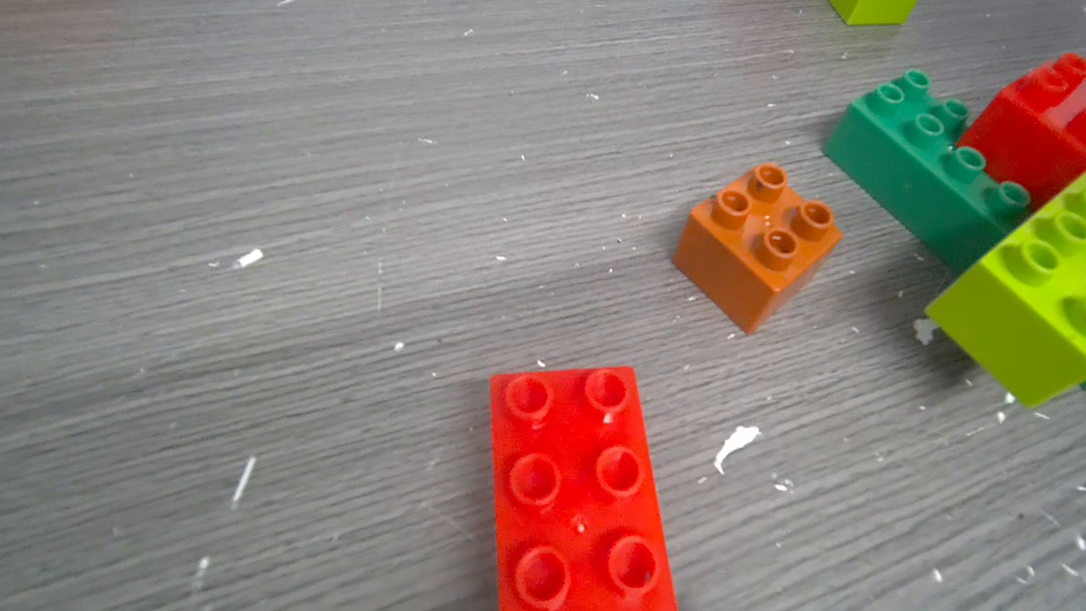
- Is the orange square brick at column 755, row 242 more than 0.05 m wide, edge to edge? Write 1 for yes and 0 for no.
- 0
